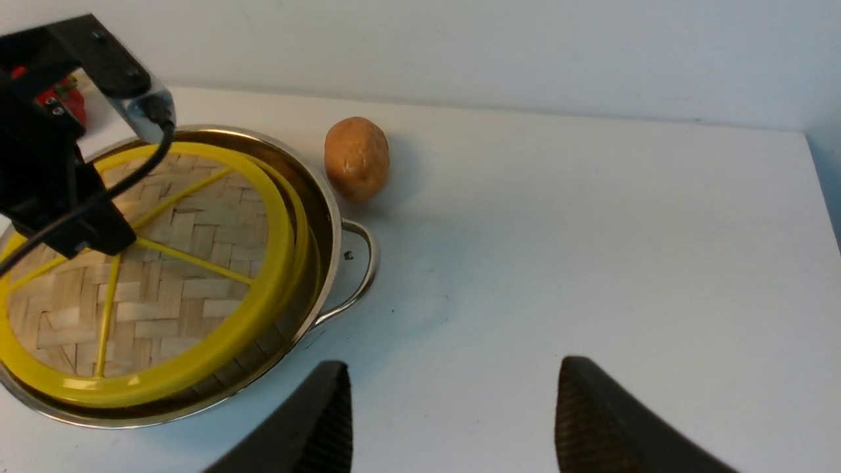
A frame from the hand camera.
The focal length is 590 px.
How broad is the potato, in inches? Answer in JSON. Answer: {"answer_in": 2.3}
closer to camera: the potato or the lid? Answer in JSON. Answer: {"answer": "lid"}
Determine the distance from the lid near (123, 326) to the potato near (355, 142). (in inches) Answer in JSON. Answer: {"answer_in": 9.7}
